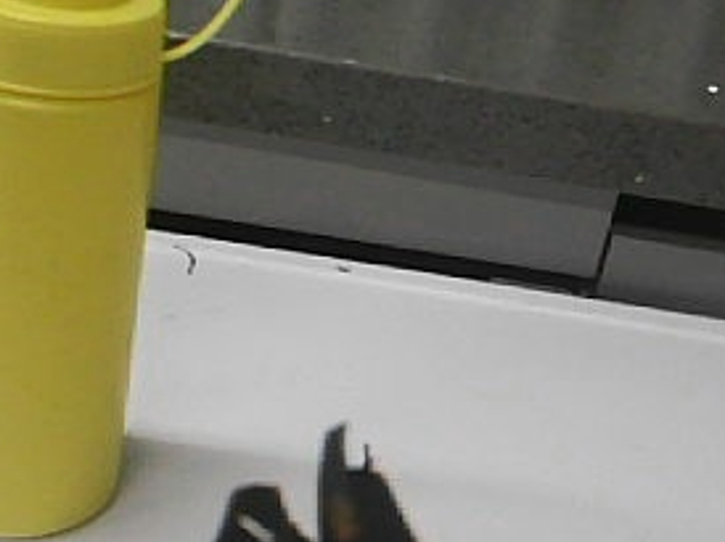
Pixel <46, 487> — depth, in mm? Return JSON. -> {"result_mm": 383}
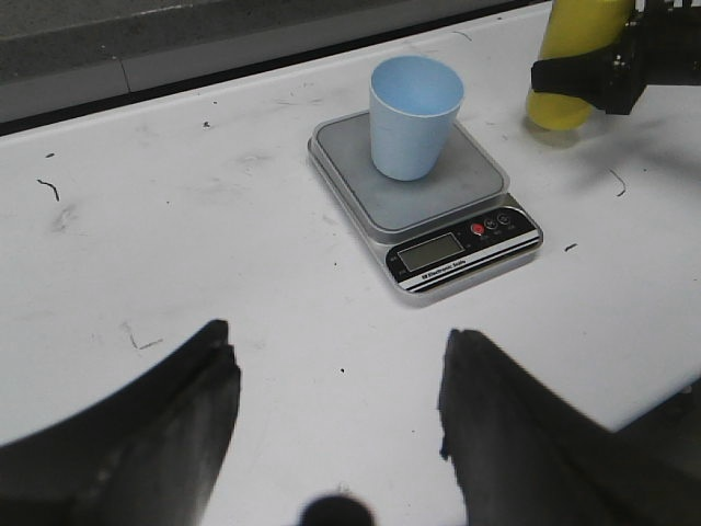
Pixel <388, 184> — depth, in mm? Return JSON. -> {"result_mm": 466}
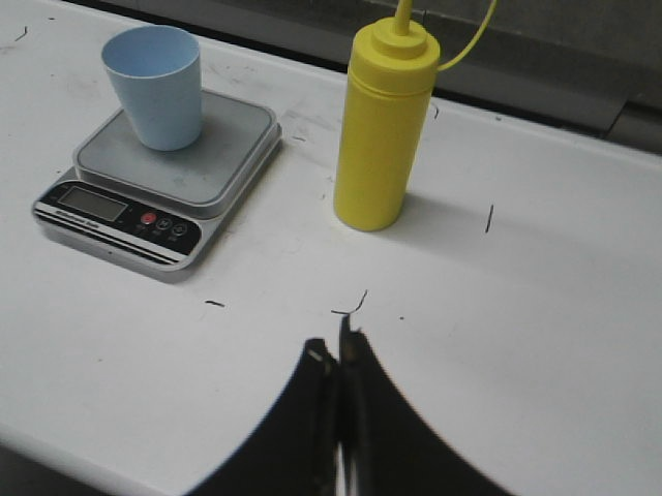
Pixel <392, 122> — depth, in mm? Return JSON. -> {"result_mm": 365}
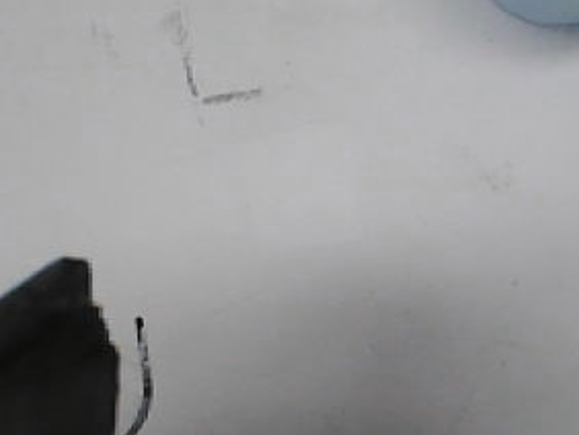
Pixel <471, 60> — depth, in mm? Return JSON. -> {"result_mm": 288}
